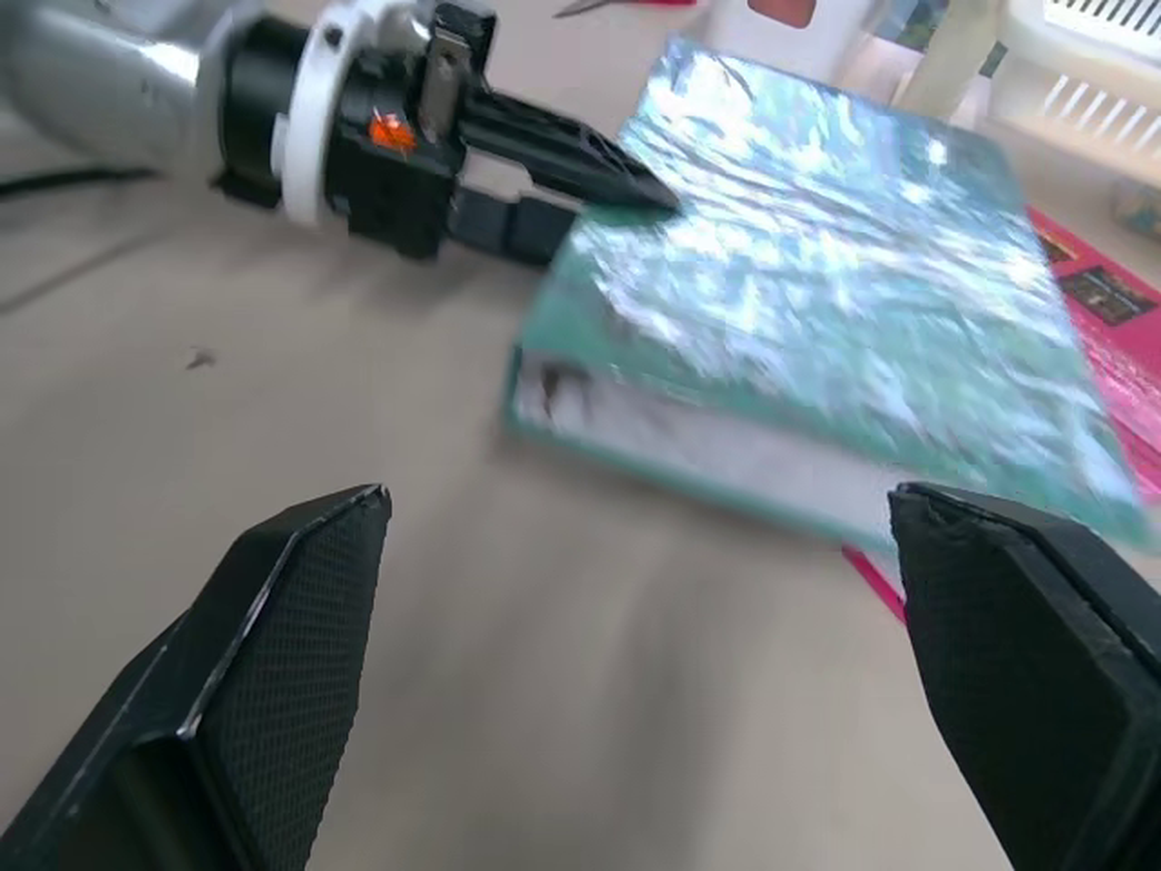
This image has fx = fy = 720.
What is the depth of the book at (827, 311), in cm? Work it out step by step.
Physical span ≈ 15.4 cm
Edge pixels: (574, 229), (1102, 401)
Span in pixels = √((1102 - 574)² + (401 - 229)²) = 555 px
Depth = focal length · physical span / span in pixels = 720 · 15.4 / 555 = 20.0 cm
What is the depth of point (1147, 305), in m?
0.326
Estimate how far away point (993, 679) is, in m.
0.074
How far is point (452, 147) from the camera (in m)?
0.210
